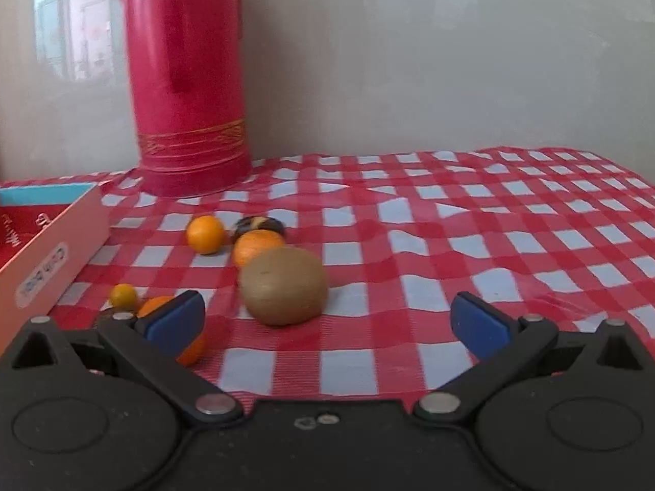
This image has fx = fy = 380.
<question>Hey, how wide's the kiwi at pixel <283, 286> in centimetres?</question>
<answer>5.5 cm</answer>
<question>Based on this photo, what's the distance between the white sticker at pixel <27, 290> and the large orange at pixel <255, 242> in centimetres?</question>
<answer>18.0 cm</answer>
<question>Given the kiwi at pixel <283, 286> and the large orange at pixel <255, 242>, return the one farther from the camera.</question>
<answer>the large orange</answer>
<question>How far is the white sticker from me, looking through this camera in centimetres?</question>
<answer>20.5 cm</answer>
